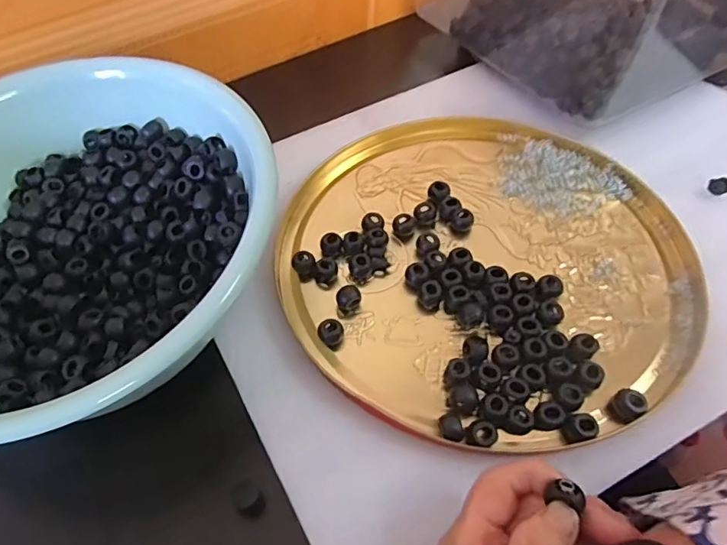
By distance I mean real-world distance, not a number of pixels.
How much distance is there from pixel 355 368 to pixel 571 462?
0.14 meters

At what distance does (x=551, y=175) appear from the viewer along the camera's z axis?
0.45m

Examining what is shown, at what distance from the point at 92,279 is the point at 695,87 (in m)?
0.57

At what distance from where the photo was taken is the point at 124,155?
1.331ft

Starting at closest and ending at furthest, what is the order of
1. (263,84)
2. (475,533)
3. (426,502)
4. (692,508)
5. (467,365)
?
(692,508) → (475,533) → (426,502) → (467,365) → (263,84)

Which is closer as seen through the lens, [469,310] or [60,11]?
[469,310]

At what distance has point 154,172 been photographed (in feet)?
1.28

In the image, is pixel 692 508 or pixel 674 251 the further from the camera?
pixel 674 251

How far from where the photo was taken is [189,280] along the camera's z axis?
349mm

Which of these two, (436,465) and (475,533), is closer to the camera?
(475,533)

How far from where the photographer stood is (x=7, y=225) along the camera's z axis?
38.4cm

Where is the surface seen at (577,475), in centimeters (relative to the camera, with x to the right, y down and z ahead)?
(12.6, 12.2, 32.0)

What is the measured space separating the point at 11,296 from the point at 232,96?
0.21m

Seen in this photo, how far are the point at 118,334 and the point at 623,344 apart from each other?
1.083 feet

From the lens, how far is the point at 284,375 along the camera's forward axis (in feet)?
1.11

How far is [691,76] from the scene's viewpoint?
546 millimetres

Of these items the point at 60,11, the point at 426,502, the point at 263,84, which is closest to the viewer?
the point at 426,502

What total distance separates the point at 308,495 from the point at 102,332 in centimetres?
16.4

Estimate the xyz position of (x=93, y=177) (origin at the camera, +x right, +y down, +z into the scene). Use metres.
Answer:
(-0.217, -0.076, 0.399)

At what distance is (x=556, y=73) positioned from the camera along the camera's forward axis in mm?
474

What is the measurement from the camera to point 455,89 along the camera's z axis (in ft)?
1.75

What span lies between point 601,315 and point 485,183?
0.14 meters

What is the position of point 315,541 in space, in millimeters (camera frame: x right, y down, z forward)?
(-28, 153, 286)
